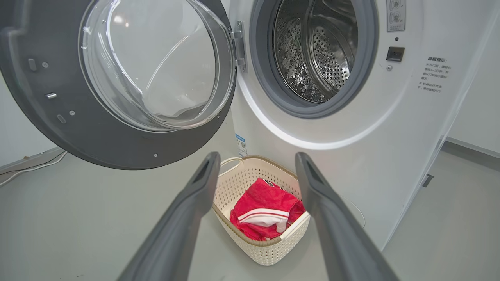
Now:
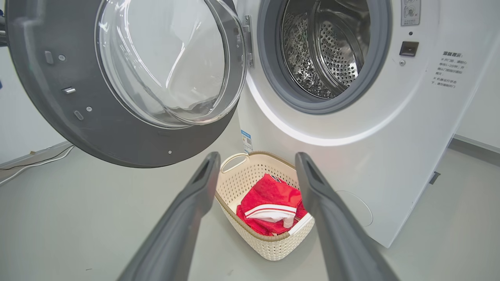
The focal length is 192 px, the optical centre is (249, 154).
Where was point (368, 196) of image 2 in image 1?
[360, 199]
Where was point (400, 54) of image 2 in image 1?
[387, 59]
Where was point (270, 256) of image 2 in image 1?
[263, 261]
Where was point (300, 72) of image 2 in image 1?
[294, 77]
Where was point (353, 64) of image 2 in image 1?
[345, 69]
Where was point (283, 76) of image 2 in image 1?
[275, 81]
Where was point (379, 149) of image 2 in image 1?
[370, 152]
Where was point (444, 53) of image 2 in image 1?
[429, 58]
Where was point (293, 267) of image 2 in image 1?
[286, 272]
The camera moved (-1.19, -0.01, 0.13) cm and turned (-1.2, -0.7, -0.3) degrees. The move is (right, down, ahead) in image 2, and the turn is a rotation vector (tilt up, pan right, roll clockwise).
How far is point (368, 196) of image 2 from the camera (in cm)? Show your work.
Same point in image 1: (360, 199)
Lens distortion: small
With the camera's turn undone = (360, 199) rotated by (1.2, 0.7, 0.3) degrees = (362, 196)
Disparity in x = 362 - 368 = -6 px, too small to triangulate
Estimated depth ≈ 42.1 cm
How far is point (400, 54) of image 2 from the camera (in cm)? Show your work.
Same point in image 1: (387, 59)
Lens distortion: small
With the camera's turn undone = (387, 59) rotated by (1.2, 0.7, 0.3) degrees = (393, 54)
Disparity in x = 393 - 400 = -7 px, too small to triangulate
Estimated depth ≈ 28.8 cm
